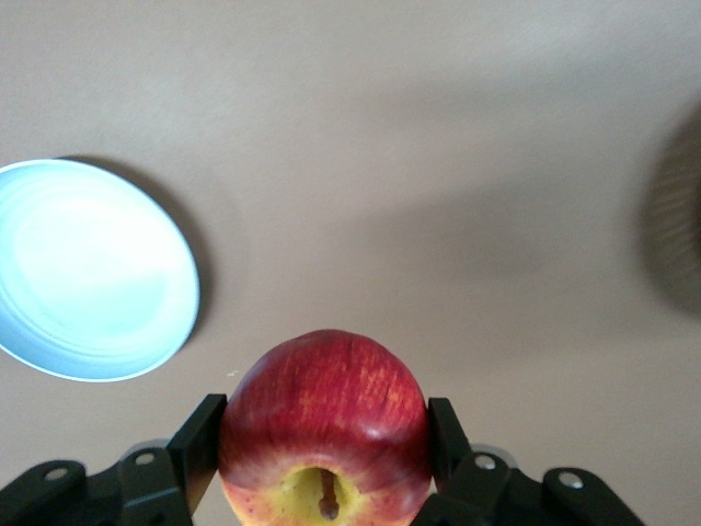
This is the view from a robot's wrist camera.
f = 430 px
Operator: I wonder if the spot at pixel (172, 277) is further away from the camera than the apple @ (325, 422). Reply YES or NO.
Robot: YES
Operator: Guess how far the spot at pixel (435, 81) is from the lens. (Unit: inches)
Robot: about 13.1 in
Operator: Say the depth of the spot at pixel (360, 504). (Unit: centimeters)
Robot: about 12.1 cm
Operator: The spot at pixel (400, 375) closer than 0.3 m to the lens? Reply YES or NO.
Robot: YES
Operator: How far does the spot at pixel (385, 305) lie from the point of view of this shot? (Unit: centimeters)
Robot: about 40.0 cm
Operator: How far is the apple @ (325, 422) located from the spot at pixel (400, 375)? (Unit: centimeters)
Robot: about 3.0 cm
